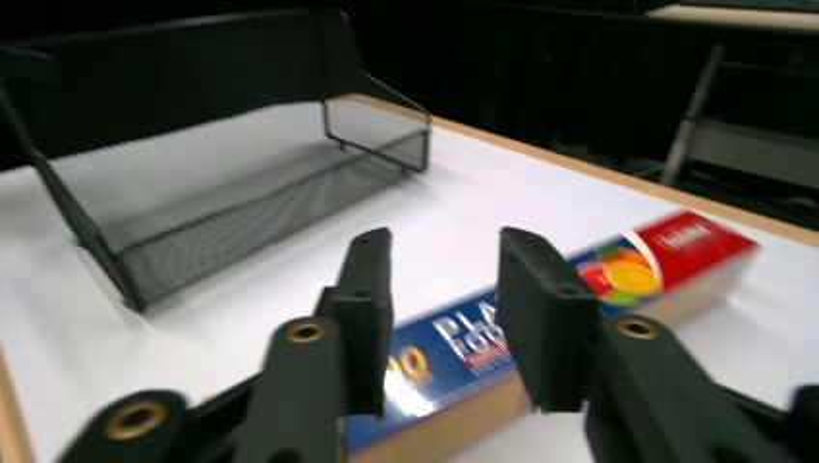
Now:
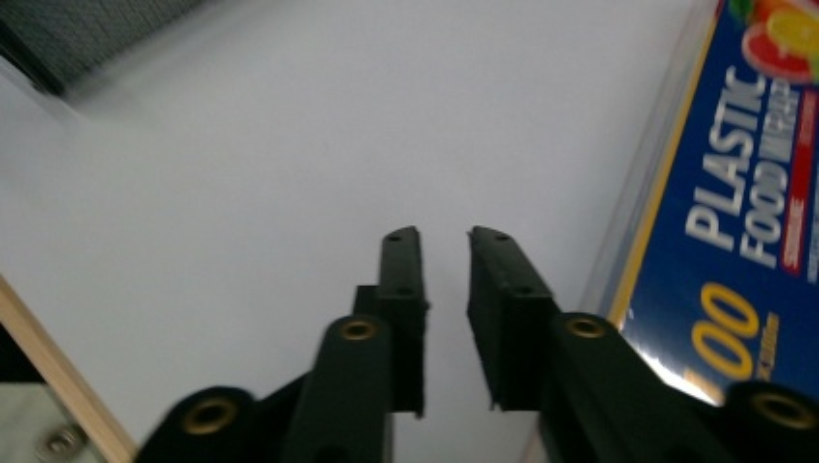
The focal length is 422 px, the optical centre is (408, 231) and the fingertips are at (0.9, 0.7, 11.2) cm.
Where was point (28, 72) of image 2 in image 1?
[124, 291]
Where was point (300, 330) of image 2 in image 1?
out of view
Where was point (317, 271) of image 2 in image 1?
out of view
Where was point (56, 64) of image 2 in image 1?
[149, 289]
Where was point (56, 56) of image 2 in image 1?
[151, 284]
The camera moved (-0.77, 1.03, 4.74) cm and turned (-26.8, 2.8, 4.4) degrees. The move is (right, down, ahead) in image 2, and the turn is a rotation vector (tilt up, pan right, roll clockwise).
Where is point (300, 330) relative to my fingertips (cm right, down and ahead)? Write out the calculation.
Same point in image 1: out of view, so can't triangulate
Depth ≈ 17.4 cm
Right of the camera = (x - centre x) · depth / focal length = (300 - 408) · 17.4 / 422 = -4.5 cm
Down from the camera = (y - centre y) · depth / focal length = (330 - 231) · 17.4 / 422 = 4.1 cm
From the fingertips = (right, down, depth) - fingertips = (-4.5, 4.1, 17.4) - (0.9, 0.7, 11.2) = (-5.4, 3.4, 6.2) cm
Is that point where the fingertips would close? no
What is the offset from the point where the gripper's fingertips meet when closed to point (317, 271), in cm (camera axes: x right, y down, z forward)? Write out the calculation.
Same point in image 1: out of view, so can't triangulate
Depth ≈ 18.7 cm
Right of the camera = (x - centre x) · depth / focal length = (317 - 408) · 18.7 / 422 = -4.0 cm
Down from the camera = (y - centre y) · depth / focal length = (271 - 231) · 18.7 / 422 = 1.8 cm
From the fingertips = (right, down, depth) - fingertips = (-4.0, 1.8, 18.7) - (0.9, 0.7, 11.2) = (-4.9, 1.1, 7.5) cm
Is that point where the fingertips would close? no
